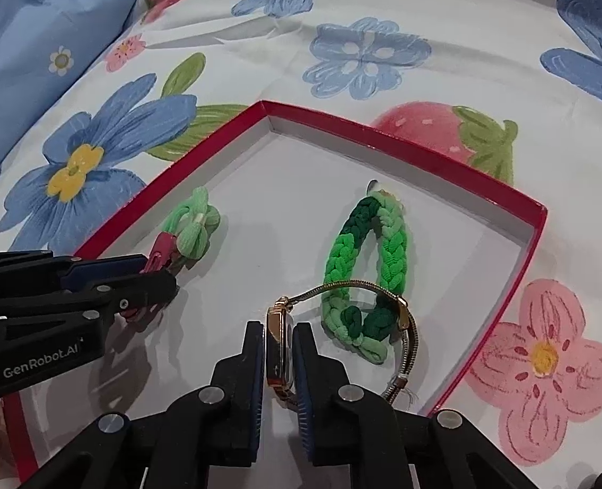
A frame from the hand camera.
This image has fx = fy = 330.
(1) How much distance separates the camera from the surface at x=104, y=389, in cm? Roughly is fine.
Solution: Somewhere near 15 centimeters.
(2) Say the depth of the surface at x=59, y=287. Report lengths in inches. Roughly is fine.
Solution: That's 6 inches.
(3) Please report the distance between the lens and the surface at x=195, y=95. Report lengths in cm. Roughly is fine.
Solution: I'd say 28 centimeters.
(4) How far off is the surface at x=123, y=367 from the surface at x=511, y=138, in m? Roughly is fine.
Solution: I'd say 0.27 meters.
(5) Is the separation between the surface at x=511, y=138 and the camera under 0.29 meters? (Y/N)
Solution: Y.
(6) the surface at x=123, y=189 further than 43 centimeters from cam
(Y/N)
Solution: N.
